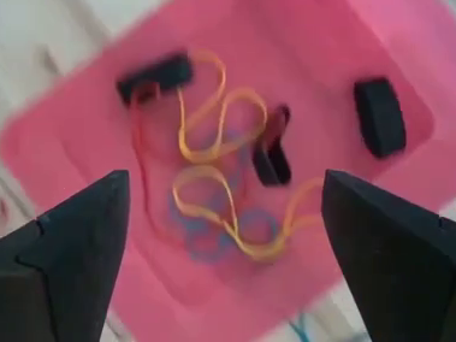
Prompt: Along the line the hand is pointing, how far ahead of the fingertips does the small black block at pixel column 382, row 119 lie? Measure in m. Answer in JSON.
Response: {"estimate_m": 0.15}

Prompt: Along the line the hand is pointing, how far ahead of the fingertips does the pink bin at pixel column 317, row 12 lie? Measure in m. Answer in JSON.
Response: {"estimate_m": 0.20}

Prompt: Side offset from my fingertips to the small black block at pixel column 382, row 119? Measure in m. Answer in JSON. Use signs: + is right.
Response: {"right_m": 0.12}

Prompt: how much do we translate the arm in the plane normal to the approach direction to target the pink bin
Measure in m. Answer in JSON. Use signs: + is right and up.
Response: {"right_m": 0.08, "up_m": 0.03}

